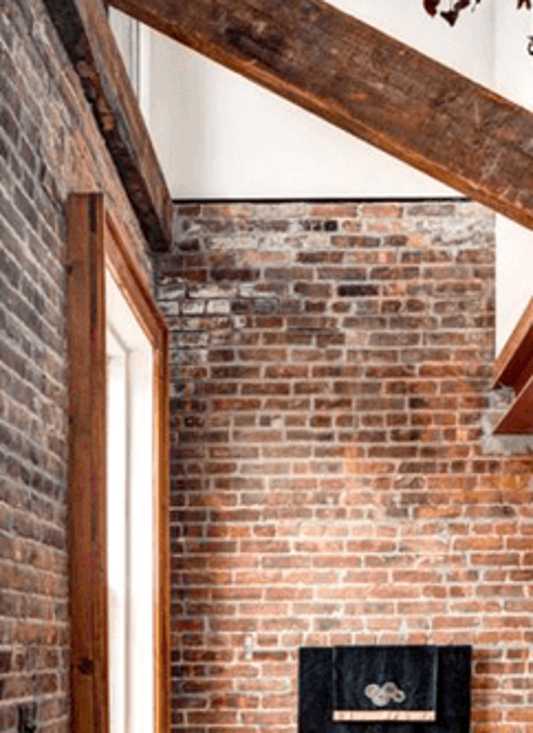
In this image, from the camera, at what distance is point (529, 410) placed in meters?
6.52

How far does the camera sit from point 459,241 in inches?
285

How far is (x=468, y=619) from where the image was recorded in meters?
7.06

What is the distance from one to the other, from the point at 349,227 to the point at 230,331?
72 centimetres

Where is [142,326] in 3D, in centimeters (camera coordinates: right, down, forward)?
(-50, -16, 648)

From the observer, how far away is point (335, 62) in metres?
3.88

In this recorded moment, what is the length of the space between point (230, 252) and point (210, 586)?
1.51 metres

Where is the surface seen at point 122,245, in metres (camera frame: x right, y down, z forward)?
(-0.50, -0.42, 5.57)

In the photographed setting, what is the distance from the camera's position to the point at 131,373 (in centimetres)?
678

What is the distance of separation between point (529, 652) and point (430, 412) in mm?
1159

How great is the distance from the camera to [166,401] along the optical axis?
699 cm

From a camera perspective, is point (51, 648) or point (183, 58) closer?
point (51, 648)

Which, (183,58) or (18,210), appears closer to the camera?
(18,210)

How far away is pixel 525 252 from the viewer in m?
5.85

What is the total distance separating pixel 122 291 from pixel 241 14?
2.06 metres

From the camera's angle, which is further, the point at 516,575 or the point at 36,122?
the point at 516,575

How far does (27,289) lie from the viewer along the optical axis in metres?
4.13

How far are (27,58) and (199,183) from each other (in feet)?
10.5

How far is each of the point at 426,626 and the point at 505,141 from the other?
3677mm

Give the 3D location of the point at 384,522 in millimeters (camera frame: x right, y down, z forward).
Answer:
(528, 701, 7131)

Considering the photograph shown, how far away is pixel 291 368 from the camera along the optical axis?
7231mm
